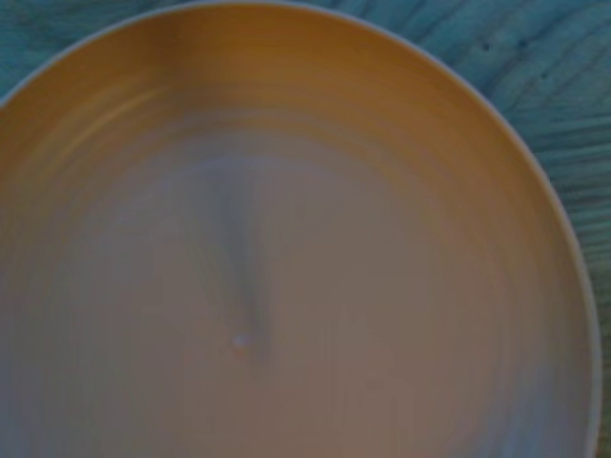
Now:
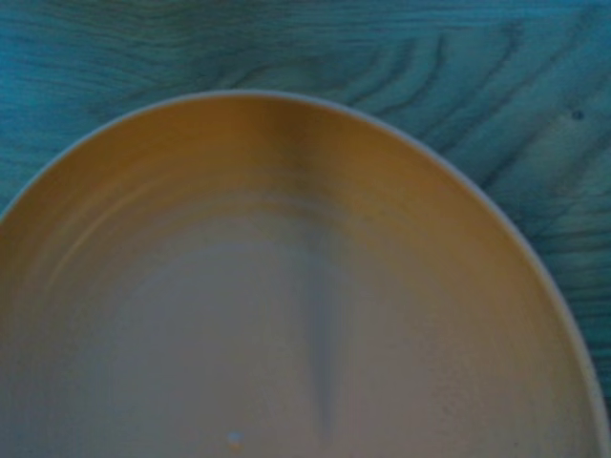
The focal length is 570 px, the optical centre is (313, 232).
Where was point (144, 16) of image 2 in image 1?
out of view
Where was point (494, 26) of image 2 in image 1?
out of view
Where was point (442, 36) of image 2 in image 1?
out of view
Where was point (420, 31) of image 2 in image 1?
out of view
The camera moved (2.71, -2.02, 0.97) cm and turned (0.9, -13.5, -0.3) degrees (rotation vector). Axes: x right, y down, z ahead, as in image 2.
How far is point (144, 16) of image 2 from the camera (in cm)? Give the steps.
Same point in image 1: out of view, so can't triangulate
Estimated depth ≈ 24.2 cm
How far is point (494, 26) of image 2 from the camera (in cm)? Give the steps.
Same point in image 1: out of view, so can't triangulate
Estimated depth ≈ 19.7 cm
